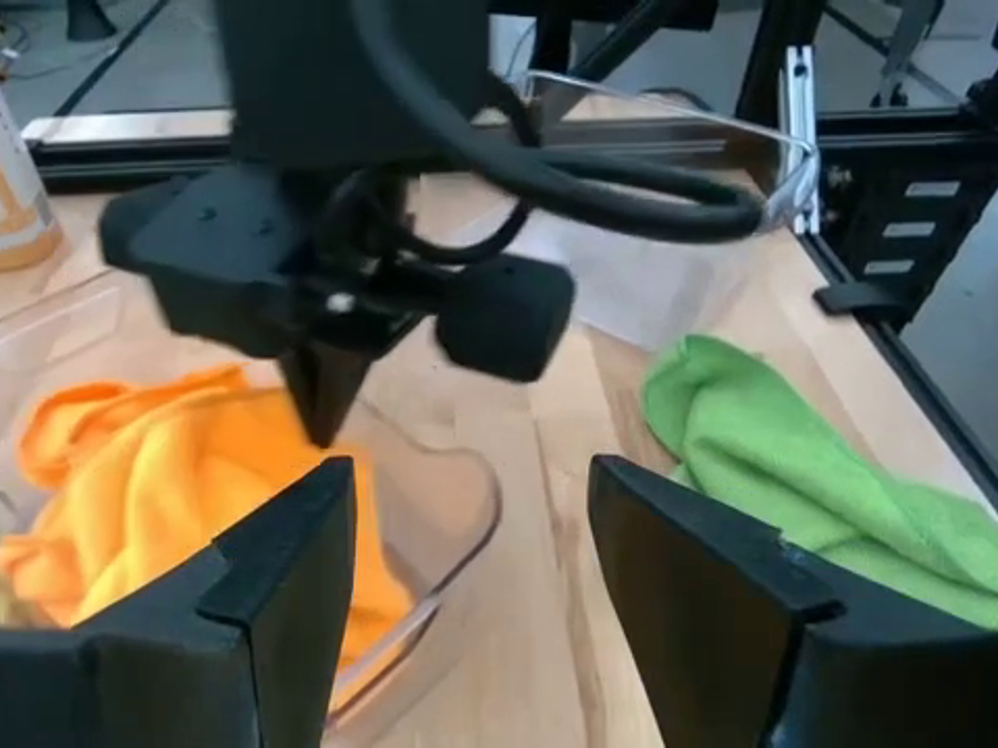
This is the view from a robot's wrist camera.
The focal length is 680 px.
Relative to the green cloth at x=766, y=458, is the camera's pointing error a rightward one?
no
Which half of a non-mirrored copy of this photo contains the part of the orange cloth at x=165, y=458, left or right?
left
